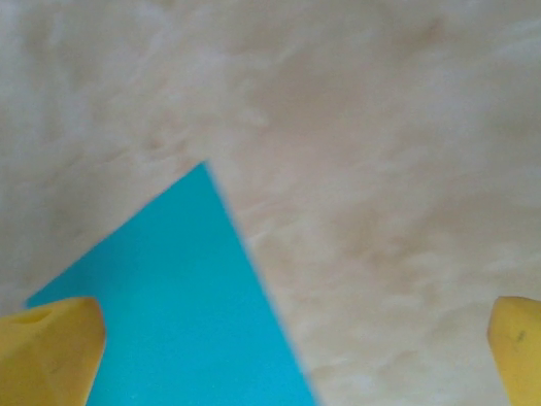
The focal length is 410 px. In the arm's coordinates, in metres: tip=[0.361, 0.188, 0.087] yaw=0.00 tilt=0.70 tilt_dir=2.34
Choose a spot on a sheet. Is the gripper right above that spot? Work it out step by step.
Sheet: at (171, 315)
Where the gripper would land: (396, 259)
Error right in the picture ≈ -0.122 m
Error up in the picture ≈ -0.042 m
Picture right, in the arm's axes = (cos(yaw), sin(yaw)) = (cos(0.00), sin(0.00)) = (1.000, 0.000)
Picture up, in the arm's axes = (-sin(yaw), cos(yaw)) = (0.000, 1.000)
Move = error right × picture right + error up × picture up = -0.122 × (1.000, 0.000) + (-0.042) × (0.000, 1.000) = (-0.122, -0.042) m
Goal = tip + move = (0.361, 0.188) + (-0.122, -0.042) = (0.239, 0.146) m
Distance to move = √((-0.122)² + (-0.042)²) = 0.129 m
Lined up (within 0.02 m)? 0.129 ≥ 0.02, so no
